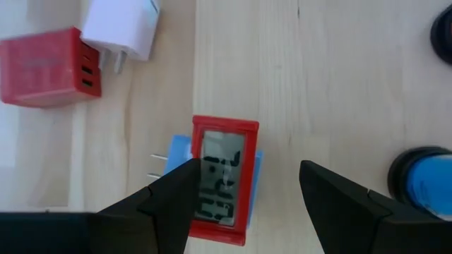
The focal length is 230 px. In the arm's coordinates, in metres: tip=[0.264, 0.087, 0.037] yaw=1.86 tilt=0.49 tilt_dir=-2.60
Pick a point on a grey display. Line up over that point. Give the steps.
Grey display: at (225, 179)
Going straight down, the gripper lands at: (249, 168)
Gap right in the picture ≈ -0.013 m
Gap up in the picture ≈ -0.005 m
Picture right, in the arm's axes = (cos(yaw), sin(yaw)) = (cos(1.86), sin(1.86)) = (-0.285, 0.958)
Picture up, in the arm's axes = (-sin(yaw), cos(yaw)) = (-0.958, -0.285)
Move = gap right × picture right + gap up × picture up = -0.013 × (-0.285, 0.958) + (-0.005) × (-0.958, -0.285) = (0.008, -0.011) m
New position = tip + move = (0.264, 0.087) + (0.008, -0.011) = (0.272, 0.076) m
Length of the move = √(0.008² + (-0.011)²) = 0.014 m
Lined up before moving (within 0.02 m)? 0.014 < 0.02, so yes
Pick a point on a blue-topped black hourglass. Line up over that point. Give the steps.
Blue-topped black hourglass: at (424, 185)
Going straight down, the gripper lands at: (249, 168)
Gap right in the picture ≈ 0.098 m
Gap up in the picture ≈ -0.010 m
Picture right, in the arm's axes = (cos(yaw), sin(yaw)) = (cos(1.86), sin(1.86)) = (-0.285, 0.958)
Picture up, in the arm's axes = (-sin(yaw), cos(yaw)) = (-0.958, -0.285)
Move = gap right × picture right + gap up × picture up = 0.098 × (-0.285, 0.958) + (-0.010) × (-0.958, -0.285) = (-0.018, 0.097) m
New position = tip + move = (0.264, 0.087) + (-0.018, 0.097) = (0.246, 0.184) m
Length of the move = √((-0.018)² + 0.097²) = 0.099 m
Lined up before moving (within 0.02 m)? 0.099 ≥ 0.02, so no
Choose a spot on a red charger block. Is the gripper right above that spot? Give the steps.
Red charger block: at (49, 67)
Going straight down, the gripper lands at: (249, 168)
Gap right in the picture ≈ -0.133 m
Gap up in the picture ≈ 0.065 m
Picture right, in the arm's axes = (cos(yaw), sin(yaw)) = (cos(1.86), sin(1.86)) = (-0.285, 0.958)
Picture up, in the arm's axes = (-sin(yaw), cos(yaw)) = (-0.958, -0.285)
Move = gap right × picture right + gap up × picture up = -0.133 × (-0.285, 0.958) + 0.065 × (-0.958, -0.285) = (-0.024, -0.146) m
New position = tip + move = (0.264, 0.087) + (-0.024, -0.146) = (0.240, -0.059) m
Length of the move = √((-0.024)² + (-0.146)²) = 0.148 m
Lined up (within 0.02 m)? 0.148 ≥ 0.02, so no
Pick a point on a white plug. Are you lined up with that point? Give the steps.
White plug: at (121, 32)
Going straight down, the gripper lands at: (249, 168)
Gap right in the picture ≈ -0.083 m
Gap up in the picture ≈ 0.086 m
Picture right, in the arm's axes = (cos(yaw), sin(yaw)) = (cos(1.86), sin(1.86)) = (-0.285, 0.958)
Picture up, in the arm's axes = (-sin(yaw), cos(yaw)) = (-0.958, -0.285)
Move = gap right × picture right + gap up × picture up = -0.083 × (-0.285, 0.958) + 0.086 × (-0.958, -0.285) = (-0.059, -0.104) m
New position = tip + move = (0.264, 0.087) + (-0.059, -0.104) = (0.205, -0.017) m
Length of the move = √((-0.059)² + (-0.104)²) = 0.120 m
Lined up (within 0.02 m)? 0.120 ≥ 0.02, so no
